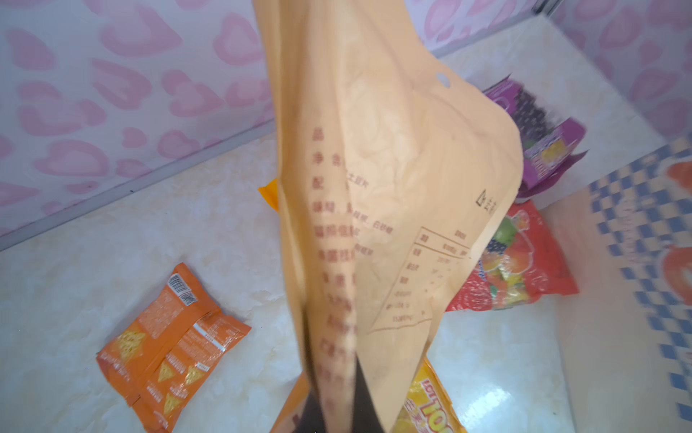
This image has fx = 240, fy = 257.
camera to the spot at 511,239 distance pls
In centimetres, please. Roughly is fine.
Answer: 31 centimetres
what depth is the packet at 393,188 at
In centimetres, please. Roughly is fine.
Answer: 11 centimetres
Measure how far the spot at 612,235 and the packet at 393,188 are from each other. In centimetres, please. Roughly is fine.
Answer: 34 centimetres
